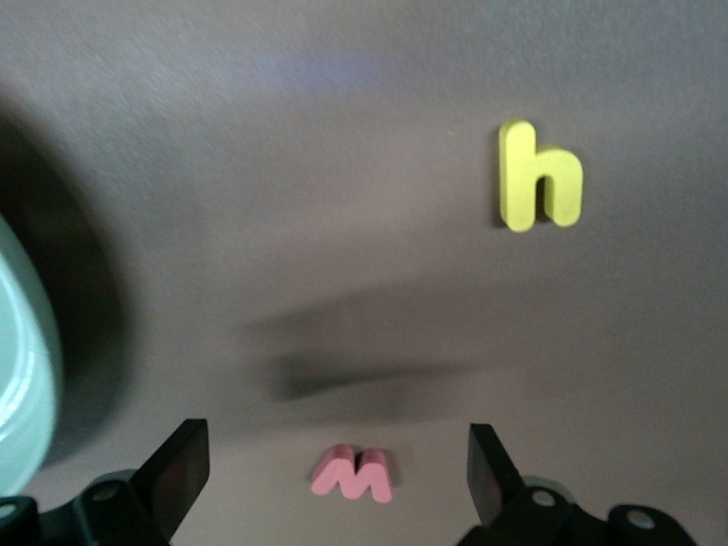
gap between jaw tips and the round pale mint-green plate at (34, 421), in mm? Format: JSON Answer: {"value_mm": 109}
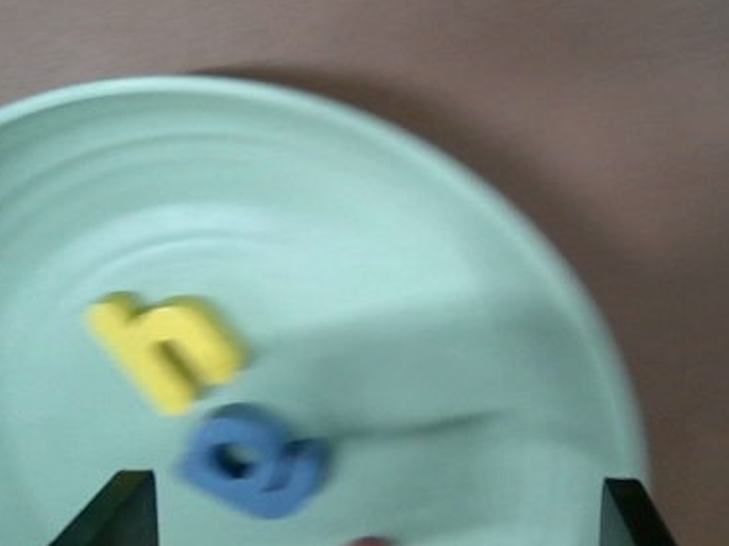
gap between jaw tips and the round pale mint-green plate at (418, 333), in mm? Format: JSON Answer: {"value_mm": 42}
